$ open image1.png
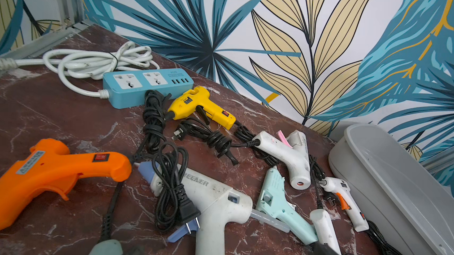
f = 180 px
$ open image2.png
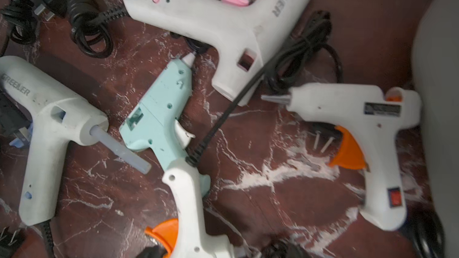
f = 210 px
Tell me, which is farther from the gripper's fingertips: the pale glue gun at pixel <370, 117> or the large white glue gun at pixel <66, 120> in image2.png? The large white glue gun
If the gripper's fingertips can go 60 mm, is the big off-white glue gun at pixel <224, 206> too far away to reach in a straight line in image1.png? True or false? True
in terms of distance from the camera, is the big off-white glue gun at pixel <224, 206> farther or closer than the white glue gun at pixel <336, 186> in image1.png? Closer
